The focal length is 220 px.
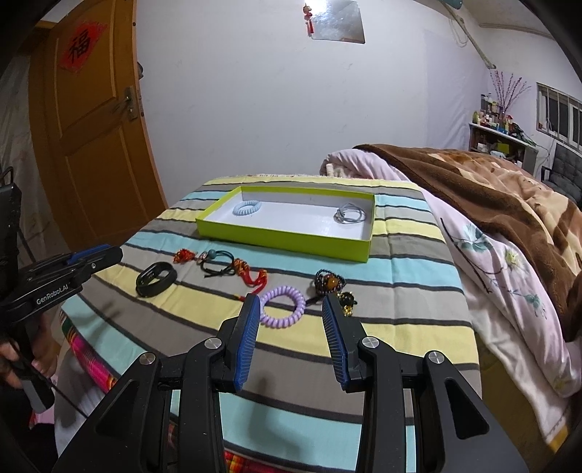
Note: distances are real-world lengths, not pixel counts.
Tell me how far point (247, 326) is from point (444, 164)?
2.715 feet

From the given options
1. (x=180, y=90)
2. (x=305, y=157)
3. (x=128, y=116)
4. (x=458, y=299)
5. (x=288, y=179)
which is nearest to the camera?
(x=458, y=299)

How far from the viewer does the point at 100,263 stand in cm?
15.4

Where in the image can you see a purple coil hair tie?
(282, 306)

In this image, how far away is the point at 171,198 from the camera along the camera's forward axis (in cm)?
138.7

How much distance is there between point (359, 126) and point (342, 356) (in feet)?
5.29

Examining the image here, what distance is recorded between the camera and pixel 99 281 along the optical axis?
285 mm

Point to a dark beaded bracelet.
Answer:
(329, 284)

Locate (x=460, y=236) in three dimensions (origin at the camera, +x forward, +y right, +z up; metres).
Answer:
(0.367, 0.357, 0.016)

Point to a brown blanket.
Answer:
(491,189)

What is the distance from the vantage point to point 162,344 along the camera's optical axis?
19.4 centimetres

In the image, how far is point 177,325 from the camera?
21.6 centimetres

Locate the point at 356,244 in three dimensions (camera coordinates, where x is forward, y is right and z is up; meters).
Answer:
(0.263, 0.082, 0.000)

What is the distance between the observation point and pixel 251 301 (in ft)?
0.36

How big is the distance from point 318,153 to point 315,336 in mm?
1422

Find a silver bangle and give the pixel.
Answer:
(350, 214)

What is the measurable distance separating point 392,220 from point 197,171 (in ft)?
4.35

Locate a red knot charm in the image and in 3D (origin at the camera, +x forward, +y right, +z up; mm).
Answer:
[184,255], at (308, -156, -16)

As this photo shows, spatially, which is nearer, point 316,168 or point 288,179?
point 288,179

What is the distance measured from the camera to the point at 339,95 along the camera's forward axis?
47.62 inches

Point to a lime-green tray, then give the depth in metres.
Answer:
(284, 238), 0.298 metres

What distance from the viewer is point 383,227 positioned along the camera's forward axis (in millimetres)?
334
